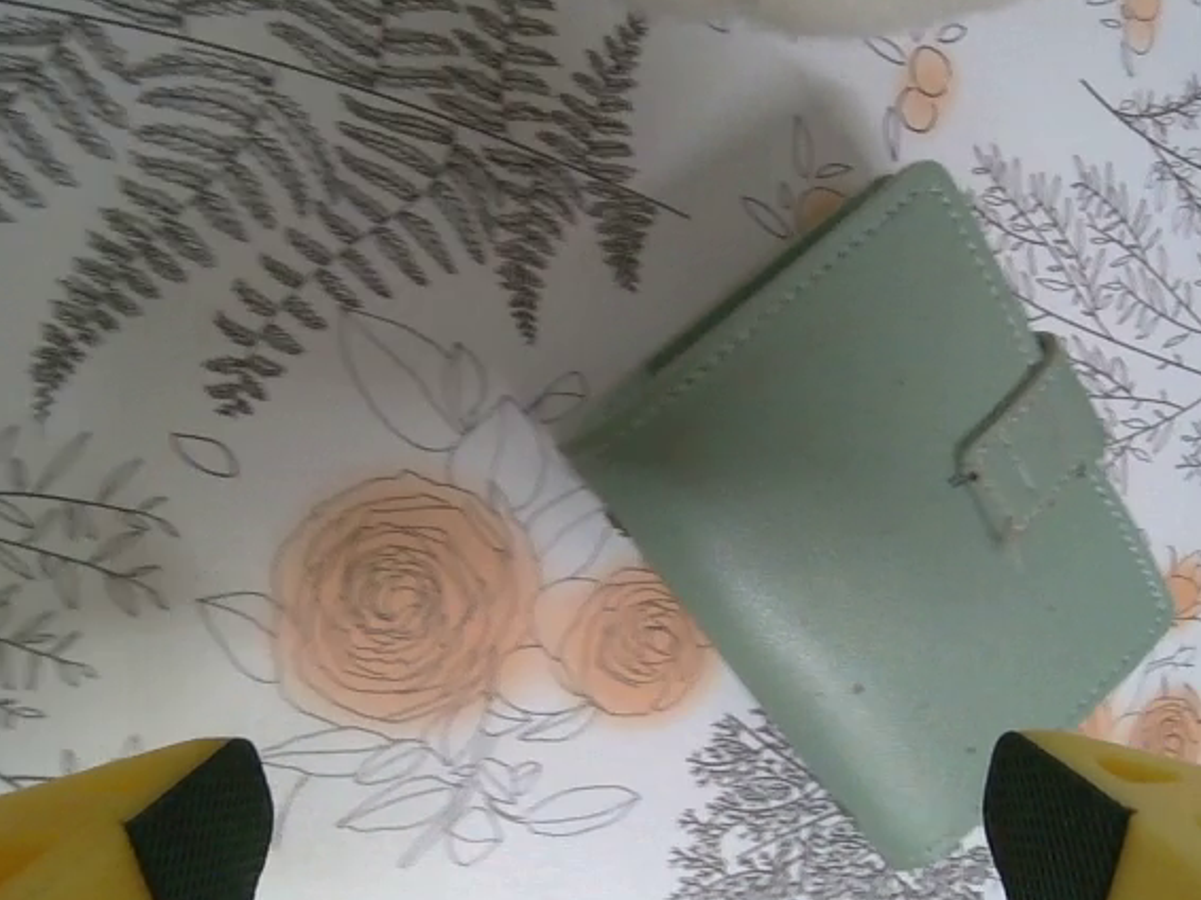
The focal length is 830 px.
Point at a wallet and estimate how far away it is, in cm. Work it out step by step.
Pixel: (854, 468)
Endpoints: (726, 661), (1079, 386)
Apparent size = √((1079 - 726)² + (661 - 386)²) = 447 px
Actual size ≈ 7.7 cm
Depth = focal length × actual size / apparent size = 830 × 7.7 / 447 = 14.3 cm
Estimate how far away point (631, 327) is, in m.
0.137
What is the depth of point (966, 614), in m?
0.142
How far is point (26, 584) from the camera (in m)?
0.109
